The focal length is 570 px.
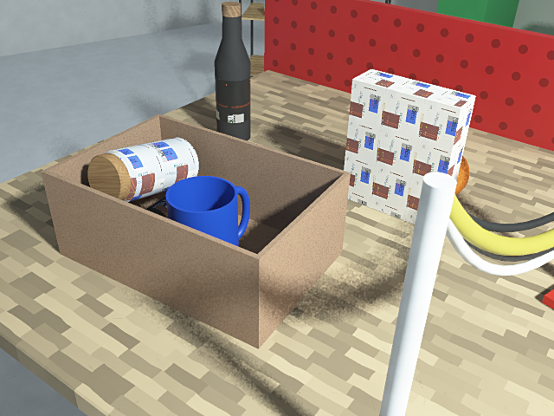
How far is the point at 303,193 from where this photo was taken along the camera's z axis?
72.6 cm

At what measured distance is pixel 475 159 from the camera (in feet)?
3.190

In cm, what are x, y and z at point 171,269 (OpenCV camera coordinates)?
(-11.3, 6.6, 61.6)

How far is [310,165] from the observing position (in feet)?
2.294

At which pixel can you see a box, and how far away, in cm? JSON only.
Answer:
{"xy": [402, 139], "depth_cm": 75.3}

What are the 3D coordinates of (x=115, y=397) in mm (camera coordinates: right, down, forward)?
(-154, 180, 547)

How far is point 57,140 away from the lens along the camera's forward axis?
2553 millimetres

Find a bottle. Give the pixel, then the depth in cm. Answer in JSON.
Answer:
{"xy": [233, 77], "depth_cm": 93.4}

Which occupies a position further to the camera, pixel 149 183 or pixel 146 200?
pixel 146 200

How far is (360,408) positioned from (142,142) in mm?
460

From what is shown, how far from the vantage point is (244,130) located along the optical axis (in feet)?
3.263

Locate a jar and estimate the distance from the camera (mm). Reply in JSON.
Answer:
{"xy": [143, 168], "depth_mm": 681}

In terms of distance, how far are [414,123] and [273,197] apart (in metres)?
0.208

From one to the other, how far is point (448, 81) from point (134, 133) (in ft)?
2.021

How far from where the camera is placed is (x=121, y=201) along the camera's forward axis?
0.614m

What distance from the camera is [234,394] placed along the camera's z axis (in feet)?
1.807

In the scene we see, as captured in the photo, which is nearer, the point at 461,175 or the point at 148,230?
the point at 148,230

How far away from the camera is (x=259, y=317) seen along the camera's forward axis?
0.576 metres

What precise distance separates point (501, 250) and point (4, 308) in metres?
0.533

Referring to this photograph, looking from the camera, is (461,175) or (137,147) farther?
(461,175)
